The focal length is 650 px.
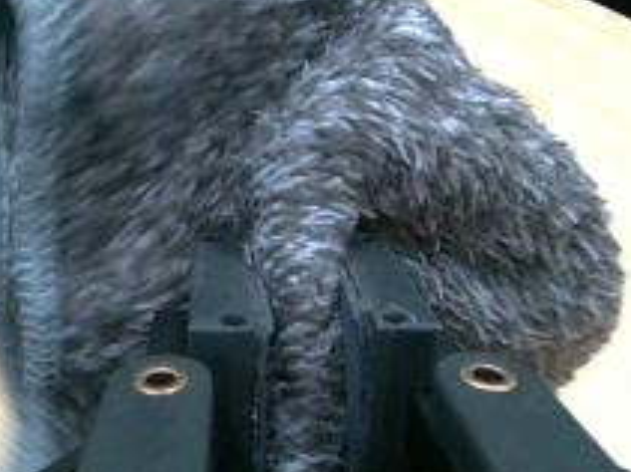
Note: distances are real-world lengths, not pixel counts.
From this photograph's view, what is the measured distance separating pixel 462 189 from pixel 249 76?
34mm

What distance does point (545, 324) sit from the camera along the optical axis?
0.105 metres

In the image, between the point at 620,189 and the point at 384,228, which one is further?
the point at 620,189

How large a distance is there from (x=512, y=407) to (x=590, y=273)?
0.045m

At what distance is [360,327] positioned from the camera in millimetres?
78

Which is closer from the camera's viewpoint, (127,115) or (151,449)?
(151,449)

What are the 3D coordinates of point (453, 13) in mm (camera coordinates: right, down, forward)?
(110, -182, 546)

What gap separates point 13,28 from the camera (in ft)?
0.277

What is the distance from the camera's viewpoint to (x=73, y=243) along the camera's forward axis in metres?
0.088

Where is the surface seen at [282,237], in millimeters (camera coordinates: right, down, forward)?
(-5, 0, 89)

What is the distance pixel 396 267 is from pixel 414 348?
1.5 centimetres

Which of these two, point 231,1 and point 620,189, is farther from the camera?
point 620,189

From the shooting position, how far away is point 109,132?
84 mm

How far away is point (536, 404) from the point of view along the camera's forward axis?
6.9 cm

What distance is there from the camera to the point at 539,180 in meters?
0.100

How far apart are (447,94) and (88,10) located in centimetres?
5.1

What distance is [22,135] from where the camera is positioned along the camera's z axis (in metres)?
0.082
